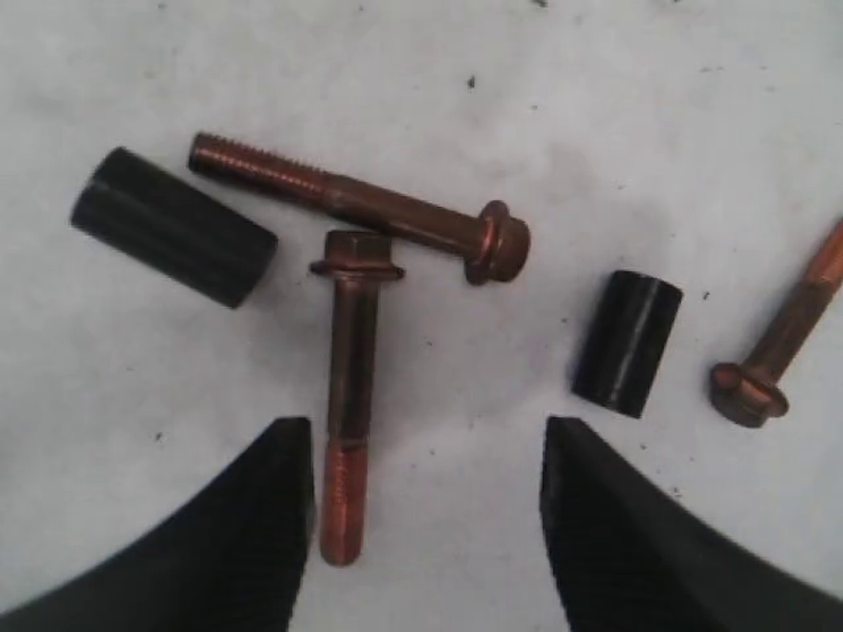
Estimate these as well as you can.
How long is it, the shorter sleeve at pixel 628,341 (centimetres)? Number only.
3.4
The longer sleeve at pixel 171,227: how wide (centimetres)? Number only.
1.7
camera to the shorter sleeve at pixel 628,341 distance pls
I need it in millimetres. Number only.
158
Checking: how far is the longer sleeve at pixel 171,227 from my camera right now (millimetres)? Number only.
122
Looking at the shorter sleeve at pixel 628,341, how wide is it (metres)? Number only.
0.018
